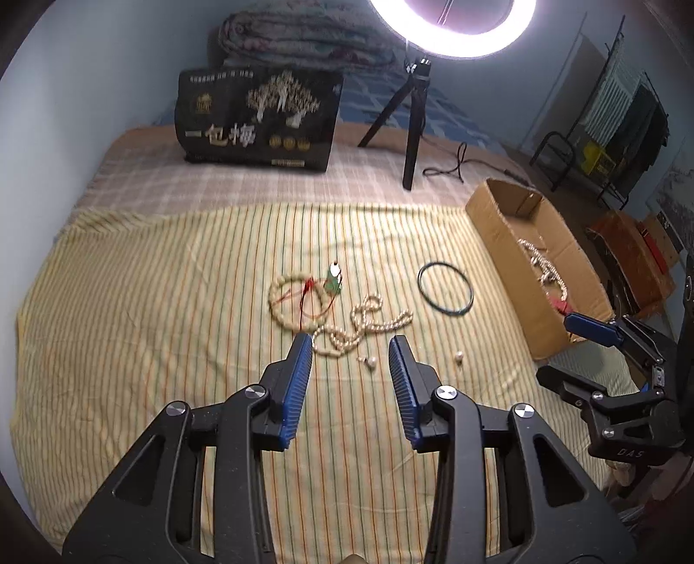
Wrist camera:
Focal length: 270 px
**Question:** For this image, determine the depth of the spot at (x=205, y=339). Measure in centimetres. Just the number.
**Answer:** 19.9

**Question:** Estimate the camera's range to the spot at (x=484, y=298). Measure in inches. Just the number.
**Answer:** 11.2

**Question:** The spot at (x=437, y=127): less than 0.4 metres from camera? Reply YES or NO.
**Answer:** NO

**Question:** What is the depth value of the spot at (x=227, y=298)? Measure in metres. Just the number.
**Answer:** 0.225

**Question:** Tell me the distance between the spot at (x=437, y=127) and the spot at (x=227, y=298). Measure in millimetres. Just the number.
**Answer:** 685

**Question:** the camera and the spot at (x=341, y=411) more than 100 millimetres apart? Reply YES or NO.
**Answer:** YES

